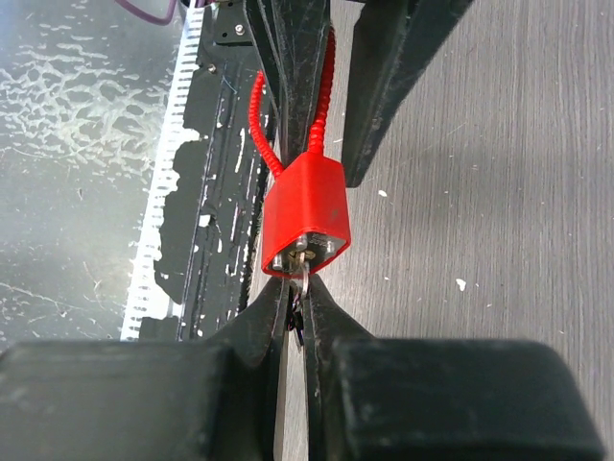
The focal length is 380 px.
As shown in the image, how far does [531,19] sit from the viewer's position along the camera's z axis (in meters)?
0.351

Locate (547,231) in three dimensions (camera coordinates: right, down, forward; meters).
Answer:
(0.206, -0.002, 0.313)

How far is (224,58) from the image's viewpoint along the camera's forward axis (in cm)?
42.8

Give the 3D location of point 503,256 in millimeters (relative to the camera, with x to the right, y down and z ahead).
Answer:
(171, 19, 318)

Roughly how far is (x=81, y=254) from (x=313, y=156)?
399mm

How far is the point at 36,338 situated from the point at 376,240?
0.390 metres

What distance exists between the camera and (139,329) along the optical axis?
389mm

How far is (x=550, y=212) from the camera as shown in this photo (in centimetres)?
31.5

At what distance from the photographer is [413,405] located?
3.1cm

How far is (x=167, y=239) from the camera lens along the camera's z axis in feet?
1.314

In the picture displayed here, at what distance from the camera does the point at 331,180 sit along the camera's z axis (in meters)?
0.120

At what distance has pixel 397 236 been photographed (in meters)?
0.344

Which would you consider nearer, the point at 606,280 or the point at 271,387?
the point at 271,387

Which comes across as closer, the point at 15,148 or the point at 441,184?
the point at 441,184

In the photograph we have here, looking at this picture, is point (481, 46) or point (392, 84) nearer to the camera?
point (392, 84)

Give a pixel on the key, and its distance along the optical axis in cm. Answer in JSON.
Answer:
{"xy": [300, 272], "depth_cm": 12.2}

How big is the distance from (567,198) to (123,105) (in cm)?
47.7

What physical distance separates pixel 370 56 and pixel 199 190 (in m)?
0.299
